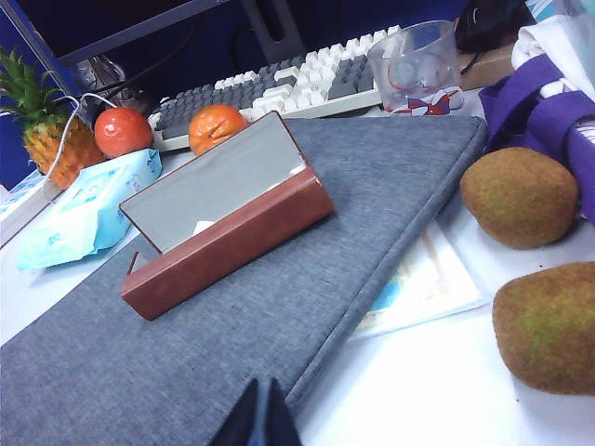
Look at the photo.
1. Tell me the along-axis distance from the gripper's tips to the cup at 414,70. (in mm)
330mm.
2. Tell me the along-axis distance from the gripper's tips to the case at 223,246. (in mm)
179mm.
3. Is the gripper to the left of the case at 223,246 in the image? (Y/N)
N.
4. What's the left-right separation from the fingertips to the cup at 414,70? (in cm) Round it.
Right 10cm.
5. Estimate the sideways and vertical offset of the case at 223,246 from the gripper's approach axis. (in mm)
Left 50mm and down 88mm.
